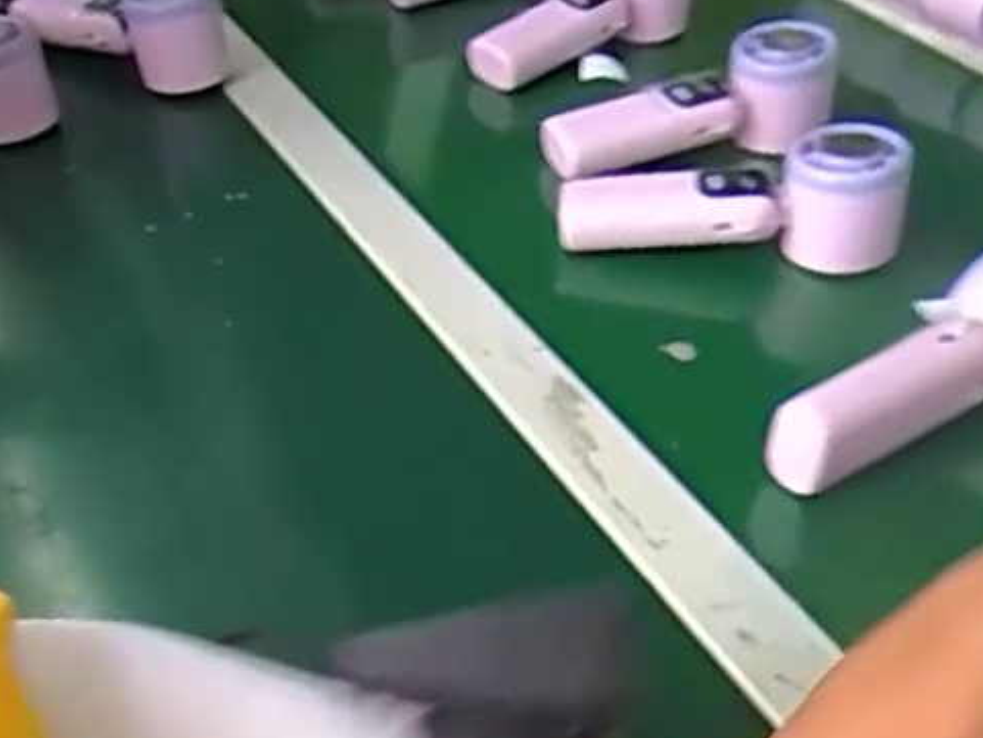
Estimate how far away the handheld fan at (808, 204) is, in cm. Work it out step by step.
Edges: (557, 198), (909, 198)
Real size ~ 17.6 cm
Size in the image = 909 - 557 = 352 px
Focal length ~ 1190 px
Distance = focal length * real size / size in the image = 1190 * 17.6 / 352 = 59.5 cm
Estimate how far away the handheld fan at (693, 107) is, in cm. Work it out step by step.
Edges: (554, 174), (837, 47)
Real size ~ 17.5 cm
Size in the image = sqrt((837 - 554)**2 + (174 - 47)**2) = 310 px
Distance = focal length * real size / size in the image = 1190 * 17.5 / 310 = 67.2 cm
